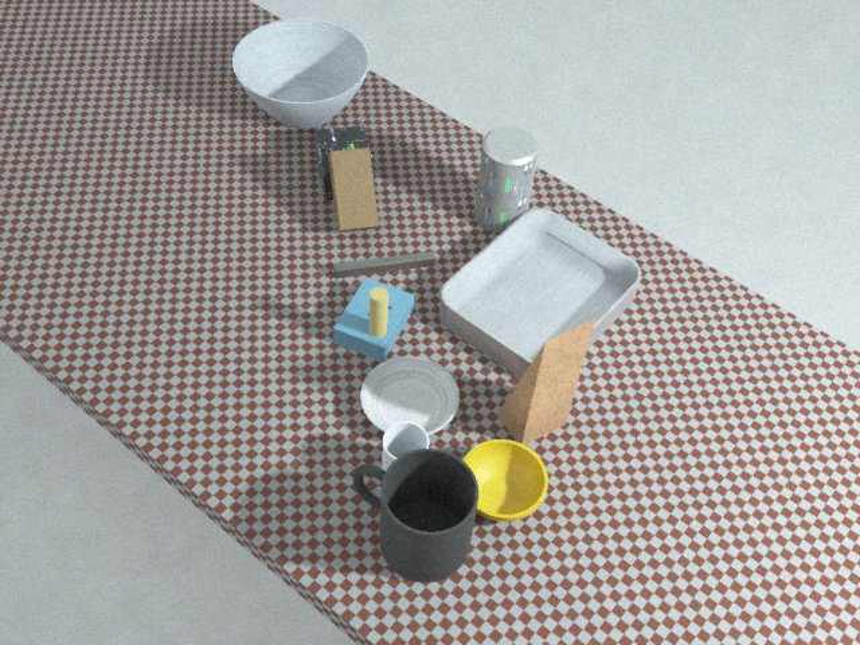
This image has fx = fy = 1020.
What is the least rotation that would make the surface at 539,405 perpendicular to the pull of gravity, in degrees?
Approx. 90°.
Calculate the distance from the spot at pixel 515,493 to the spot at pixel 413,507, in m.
Approx. 0.105 metres.
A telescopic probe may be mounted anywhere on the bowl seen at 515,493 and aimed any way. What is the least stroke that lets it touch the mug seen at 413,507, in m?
Approx. 0.004 metres.
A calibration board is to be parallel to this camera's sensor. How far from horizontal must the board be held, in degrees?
Approx. 39°.
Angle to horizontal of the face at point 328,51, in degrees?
Approx. 60°.
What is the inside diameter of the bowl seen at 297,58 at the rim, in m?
Approx. 0.172 metres.
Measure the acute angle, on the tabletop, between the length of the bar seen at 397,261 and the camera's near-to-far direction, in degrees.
Approx. 74°.
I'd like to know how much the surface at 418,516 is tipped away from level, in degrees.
Approx. 0°.
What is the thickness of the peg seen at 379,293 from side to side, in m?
Approx. 0.019 metres.
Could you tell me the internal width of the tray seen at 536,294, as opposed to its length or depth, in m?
Approx. 0.158 metres.
